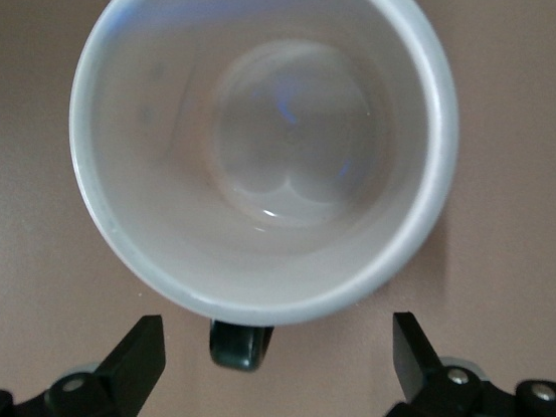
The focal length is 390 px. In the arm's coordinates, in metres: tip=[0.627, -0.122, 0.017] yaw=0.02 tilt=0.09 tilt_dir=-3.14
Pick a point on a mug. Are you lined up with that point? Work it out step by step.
Mug: pixel (262, 126)
Where the gripper would land: (279, 319)
Gap right in the image ≈ -0.009 m
Gap up in the image ≈ 0.081 m
Image right, in the arm's axes = (cos(yaw), sin(yaw)) = (cos(0.02), sin(0.02)) = (1.000, 0.020)
Image up, in the arm's axes = (-sin(yaw), cos(yaw)) = (-0.020, 1.000)
Move = gap right × image right + gap up × image up = -0.009 × (1.000, 0.020) + 0.081 × (-0.020, 1.000) = (-0.011, 0.081) m
New position = tip + move = (0.627, -0.122) + (-0.011, 0.081) = (0.616, -0.041) m
Length of the move = √((-0.011)² + 0.081²) = 0.082 m
Lined up (within 0.02 m)? 0.082 ≥ 0.02, so no
